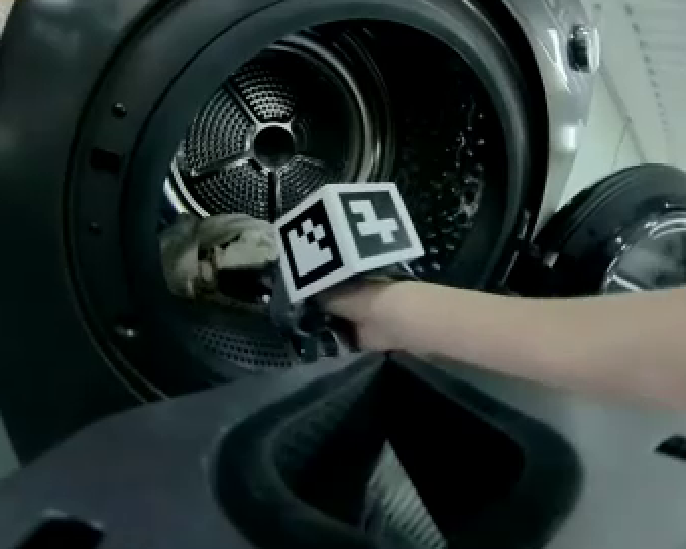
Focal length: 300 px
**What is the depth value of the spot at column 295, row 291?
A: 9.3 inches B: 4.7 inches**
A

**How much extra depth does the spot at column 289, row 237 have over the spot at column 279, row 17?
A: 1.9 inches B: 3.6 inches**
B

**Please identify which of the spot at column 378, row 154 and the spot at column 588, row 293 is nearest the camera.
A: the spot at column 378, row 154 B: the spot at column 588, row 293**
B

**Which would the camera see as farther away: the spot at column 438, row 27 or the spot at column 622, row 245?
A: the spot at column 622, row 245 B: the spot at column 438, row 27**
A

**Can you estimate how far the spot at column 622, row 245 is from the spot at column 295, row 291?
A: 33.3 inches B: 15.4 inches C: 7.1 inches D: 72.0 inches**
B

